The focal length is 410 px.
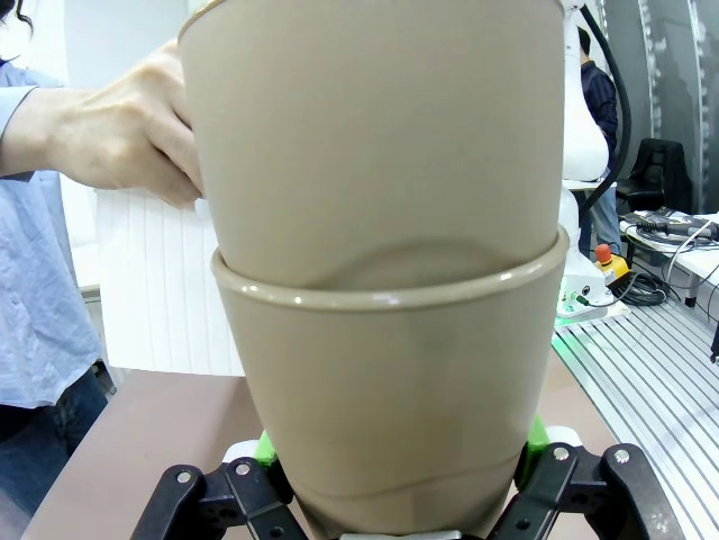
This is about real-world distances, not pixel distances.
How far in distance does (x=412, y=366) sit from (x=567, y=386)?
1.415ft

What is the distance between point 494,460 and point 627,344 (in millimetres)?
772

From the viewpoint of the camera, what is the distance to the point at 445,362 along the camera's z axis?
6.1 centimetres

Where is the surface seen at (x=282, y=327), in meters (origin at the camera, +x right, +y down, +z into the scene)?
(-0.012, 0.008, 0.063)

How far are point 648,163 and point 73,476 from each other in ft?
9.807

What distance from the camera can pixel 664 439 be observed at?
44.2 cm

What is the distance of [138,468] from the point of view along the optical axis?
0.365 meters

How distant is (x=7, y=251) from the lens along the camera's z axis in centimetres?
44.5

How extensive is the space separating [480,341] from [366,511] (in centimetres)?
4.8

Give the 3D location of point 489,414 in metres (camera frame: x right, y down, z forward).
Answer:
(0.024, 0.025, 0.070)

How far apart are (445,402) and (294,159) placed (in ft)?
0.148

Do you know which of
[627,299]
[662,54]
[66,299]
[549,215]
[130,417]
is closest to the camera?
[549,215]

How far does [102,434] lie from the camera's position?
0.417 metres

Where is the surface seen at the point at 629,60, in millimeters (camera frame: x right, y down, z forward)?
(2284, -1833, 2561)

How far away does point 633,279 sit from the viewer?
0.823 m

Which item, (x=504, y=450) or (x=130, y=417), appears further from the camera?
(x=130, y=417)

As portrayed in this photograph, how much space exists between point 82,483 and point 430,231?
1.599 feet

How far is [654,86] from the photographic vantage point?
240.9cm

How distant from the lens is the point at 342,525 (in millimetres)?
86

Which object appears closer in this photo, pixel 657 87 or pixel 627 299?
pixel 627 299

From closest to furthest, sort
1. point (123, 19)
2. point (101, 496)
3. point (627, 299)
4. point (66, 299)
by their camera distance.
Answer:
point (101, 496) < point (66, 299) < point (627, 299) < point (123, 19)

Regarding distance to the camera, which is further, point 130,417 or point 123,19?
point 123,19

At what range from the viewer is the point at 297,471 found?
8.4cm
